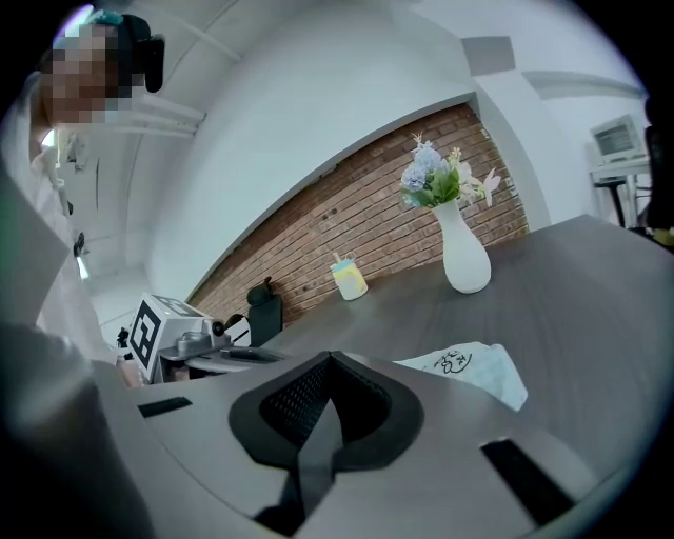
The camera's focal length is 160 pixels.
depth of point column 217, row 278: 150.2 centimetres.
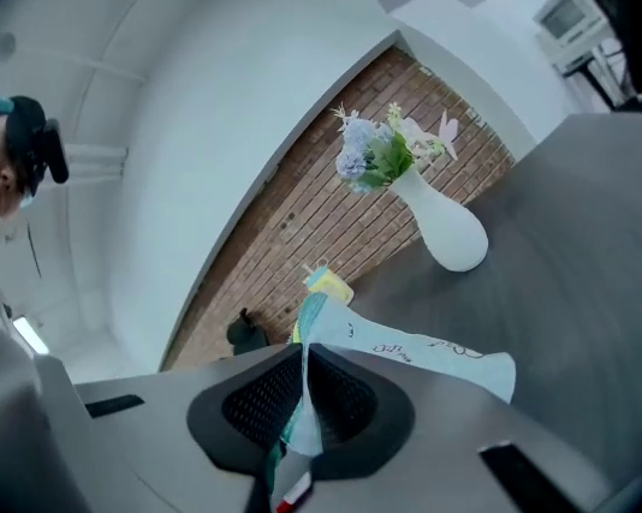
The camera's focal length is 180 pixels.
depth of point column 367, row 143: 20.7 centimetres.
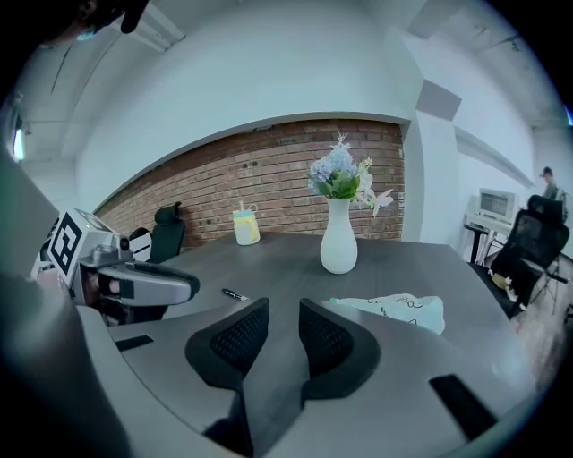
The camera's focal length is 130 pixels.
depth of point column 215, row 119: 65.5 centimetres.
